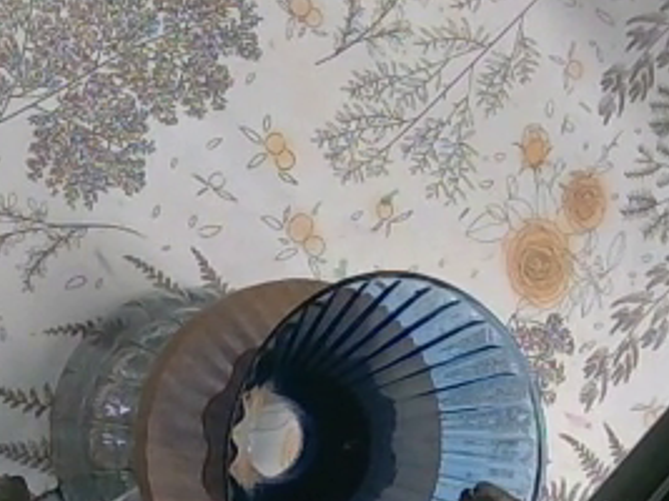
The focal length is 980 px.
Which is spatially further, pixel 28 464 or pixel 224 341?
pixel 28 464

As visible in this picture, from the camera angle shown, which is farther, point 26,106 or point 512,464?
point 26,106

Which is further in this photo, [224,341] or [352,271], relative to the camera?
[352,271]

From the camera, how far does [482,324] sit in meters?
0.261

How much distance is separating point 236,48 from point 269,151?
44mm

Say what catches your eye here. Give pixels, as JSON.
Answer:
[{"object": "glass cup", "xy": [93, 429]}]

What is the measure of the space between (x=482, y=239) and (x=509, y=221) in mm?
18

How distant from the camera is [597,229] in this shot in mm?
500

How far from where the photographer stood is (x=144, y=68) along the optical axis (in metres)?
0.393

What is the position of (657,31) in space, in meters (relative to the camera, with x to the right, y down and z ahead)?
(0.164, -0.110, 0.532)

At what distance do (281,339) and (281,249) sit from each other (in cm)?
16.4

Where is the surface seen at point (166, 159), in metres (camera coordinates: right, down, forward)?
(-0.067, -0.036, 0.394)

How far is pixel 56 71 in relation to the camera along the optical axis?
376 mm

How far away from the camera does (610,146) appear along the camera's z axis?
0.509m

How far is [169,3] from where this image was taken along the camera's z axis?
1.318 ft

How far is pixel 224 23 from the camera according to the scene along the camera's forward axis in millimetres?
413

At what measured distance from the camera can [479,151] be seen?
0.469 meters

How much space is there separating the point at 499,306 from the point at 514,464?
20.2 cm
